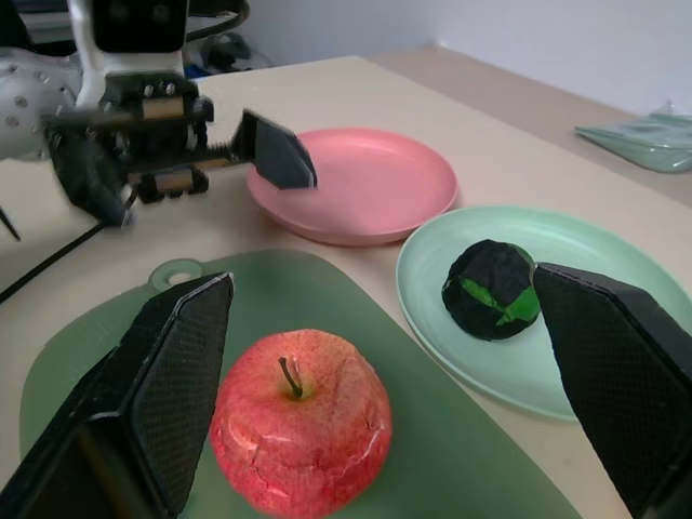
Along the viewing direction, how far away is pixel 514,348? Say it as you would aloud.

twenty-six centimetres

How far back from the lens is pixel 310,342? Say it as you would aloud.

nineteen centimetres

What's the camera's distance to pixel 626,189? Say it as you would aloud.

forty-three centimetres

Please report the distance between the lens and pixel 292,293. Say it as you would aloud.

thirty centimetres

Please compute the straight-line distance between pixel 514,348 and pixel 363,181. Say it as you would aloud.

twenty-two centimetres

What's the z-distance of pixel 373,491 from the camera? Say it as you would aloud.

twenty centimetres

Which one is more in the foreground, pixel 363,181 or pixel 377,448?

pixel 377,448

